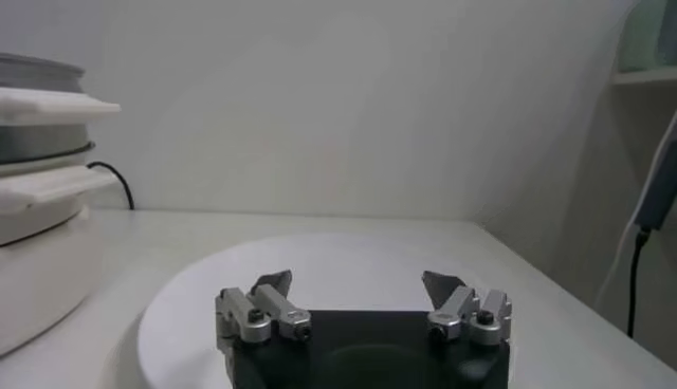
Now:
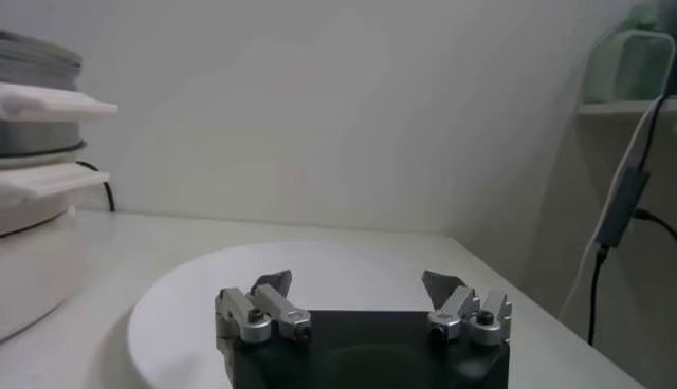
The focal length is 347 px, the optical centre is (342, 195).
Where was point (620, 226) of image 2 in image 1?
[663, 206]
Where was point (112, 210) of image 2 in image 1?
[131, 208]
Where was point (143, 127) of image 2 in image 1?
[156, 124]
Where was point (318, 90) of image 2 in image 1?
[330, 76]
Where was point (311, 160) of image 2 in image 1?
[326, 149]
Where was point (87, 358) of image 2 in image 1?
[103, 360]
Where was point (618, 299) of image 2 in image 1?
[661, 283]
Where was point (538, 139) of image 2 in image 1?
[568, 114]
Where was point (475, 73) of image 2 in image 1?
[496, 47]
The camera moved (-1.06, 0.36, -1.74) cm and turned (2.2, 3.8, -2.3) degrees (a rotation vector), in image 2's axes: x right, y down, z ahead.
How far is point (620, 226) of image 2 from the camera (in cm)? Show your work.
In image 1: (663, 206)
Lens distortion: small
Corrected for the turn = (663, 206) rotated by (-2.2, -3.8, 2.3) degrees = (623, 230)
Disparity in y = 230 - 226 = 4 px, too small to triangulate
Depth ≈ 50.4 cm
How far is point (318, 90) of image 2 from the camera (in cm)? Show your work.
In image 1: (330, 76)
Lens distortion: small
Corrected for the turn = (330, 76) rotated by (-2.2, -3.8, 2.3) degrees = (312, 89)
Disparity in x = 312 - 318 = -6 px, too small to triangulate
Depth ≈ 60.7 cm
